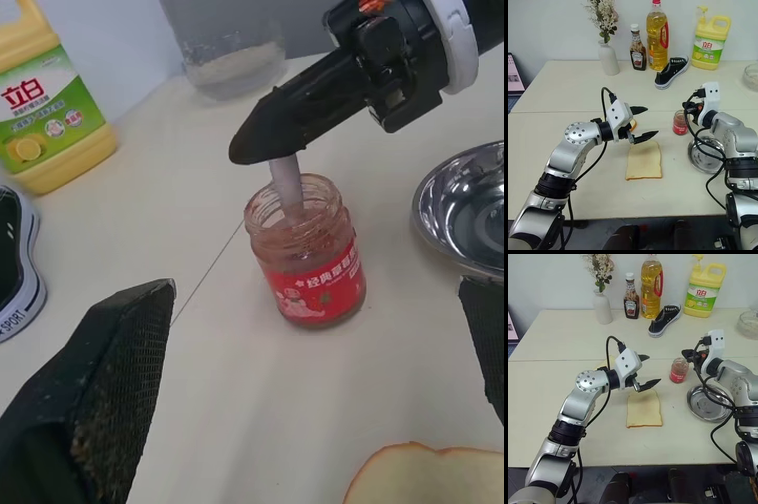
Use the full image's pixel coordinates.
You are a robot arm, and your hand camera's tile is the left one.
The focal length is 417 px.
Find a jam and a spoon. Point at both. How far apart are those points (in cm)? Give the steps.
Jam: pixel (306, 255), depth ≈ 21.3 cm
Spoon: pixel (289, 188), depth ≈ 21.4 cm
Gap across the image ≈ 3.6 cm
Depth gap = 21.4 − 21.3 = 0.1 cm
Straight-line distance = √(gap across the image² + depth gap²) = √(3.6² + 0.1²) = 3.6 cm
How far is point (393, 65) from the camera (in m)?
0.171
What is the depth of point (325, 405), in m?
0.222
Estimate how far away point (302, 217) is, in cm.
21.7
